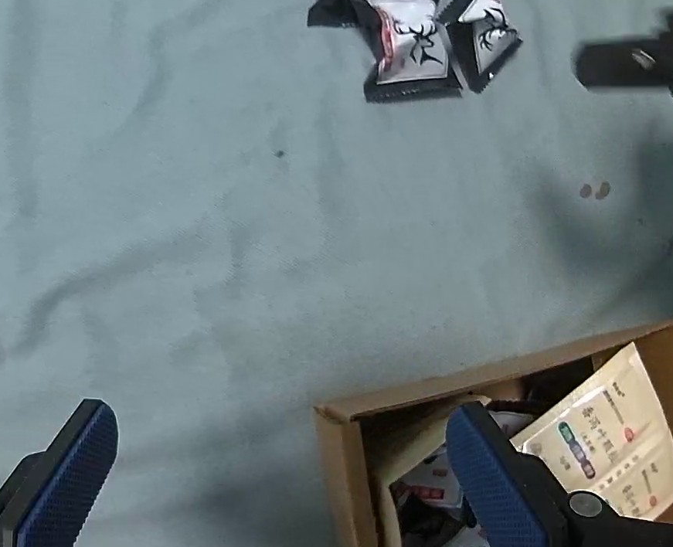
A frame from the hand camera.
I'd like to know which is nearer the camera: the brown cardboard box located at column 351, row 490 or point column 287, row 402. Use a full sentence.
Of the two, the brown cardboard box located at column 351, row 490 and point column 287, row 402, the one nearest the camera is the brown cardboard box located at column 351, row 490.
What distance separates the brown cardboard box located at column 351, row 490 from point column 567, row 459? Use a full sentence.
The real-world distance between the brown cardboard box located at column 351, row 490 and point column 567, row 459 is approximately 0.085 meters.
What distance is point column 490, row 316 from the camera at? Use a full sentence.
The photo places point column 490, row 316 at a depth of 0.236 meters.
